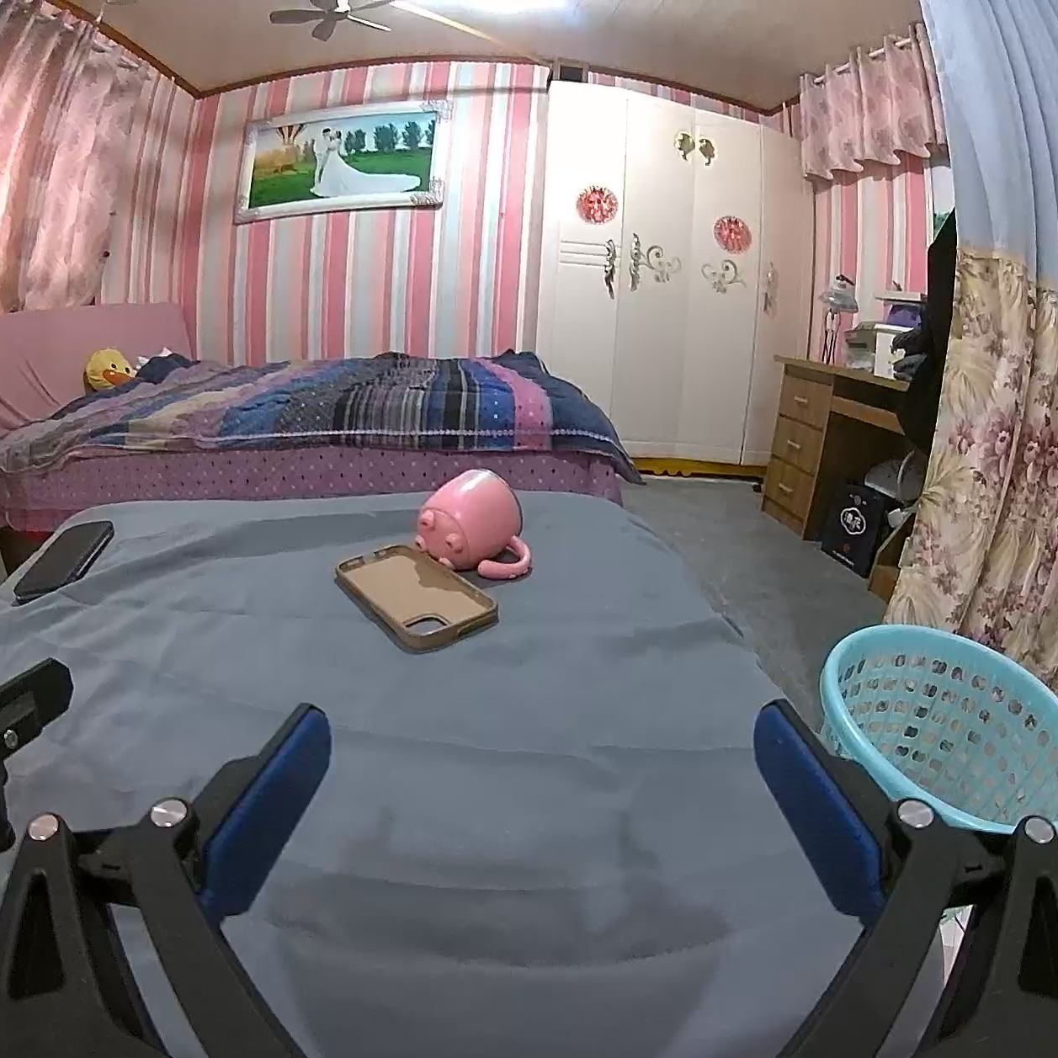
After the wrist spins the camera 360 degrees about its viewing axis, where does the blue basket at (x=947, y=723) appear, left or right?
right
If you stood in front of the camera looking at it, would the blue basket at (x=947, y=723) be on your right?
no
